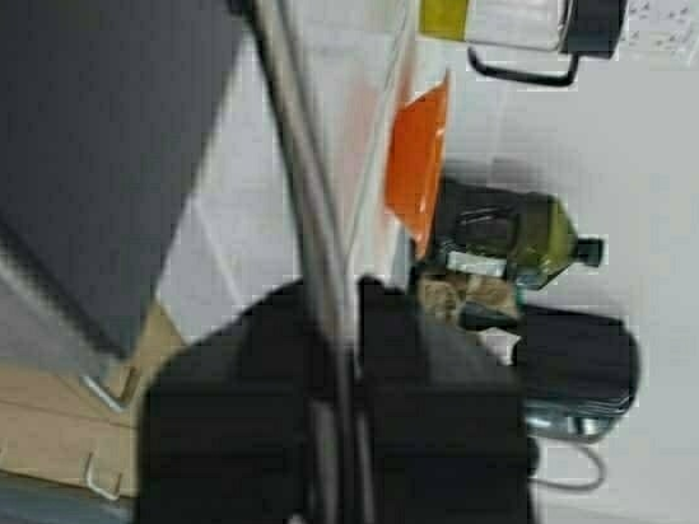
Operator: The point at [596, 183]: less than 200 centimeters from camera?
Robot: Yes.
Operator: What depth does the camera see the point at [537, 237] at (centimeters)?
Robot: Approx. 110 centimeters.
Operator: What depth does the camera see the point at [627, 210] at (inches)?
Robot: Approx. 46 inches.
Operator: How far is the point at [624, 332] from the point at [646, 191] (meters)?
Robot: Approx. 0.35 meters.
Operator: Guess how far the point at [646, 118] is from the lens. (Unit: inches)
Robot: Approx. 40 inches.
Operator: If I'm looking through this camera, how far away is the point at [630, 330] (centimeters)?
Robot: Approx. 141 centimeters.
